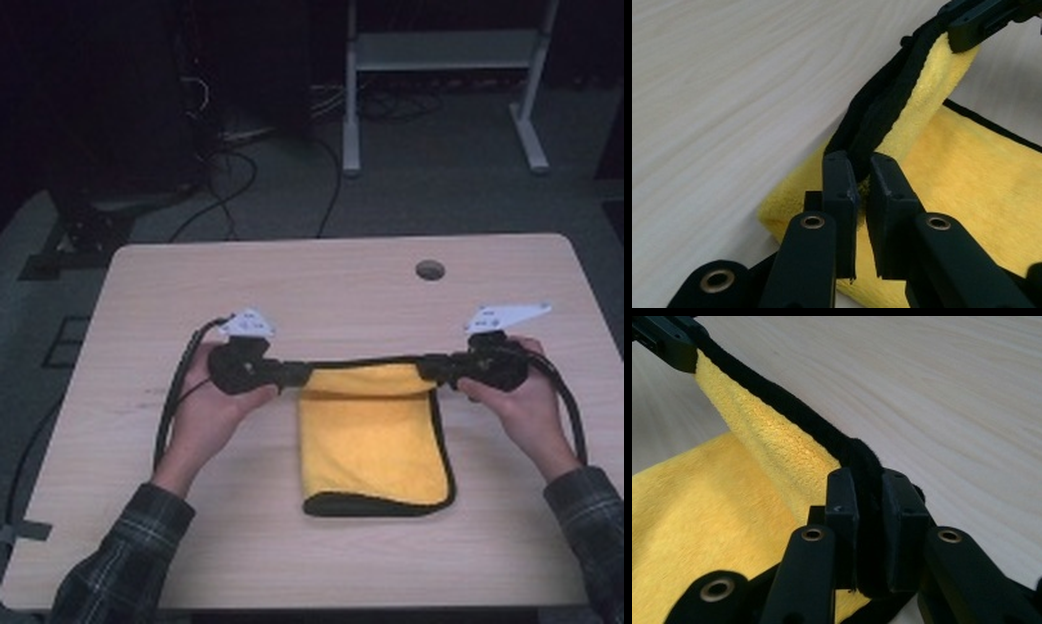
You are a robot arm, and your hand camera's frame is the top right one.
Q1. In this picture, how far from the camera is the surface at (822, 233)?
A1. 66mm.

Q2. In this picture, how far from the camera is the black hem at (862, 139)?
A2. 108mm.

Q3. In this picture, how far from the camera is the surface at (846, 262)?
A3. 79mm.

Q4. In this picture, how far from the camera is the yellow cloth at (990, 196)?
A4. 208mm.

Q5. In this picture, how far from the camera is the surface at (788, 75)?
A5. 257mm.

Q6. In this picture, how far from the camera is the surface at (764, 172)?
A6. 197mm.

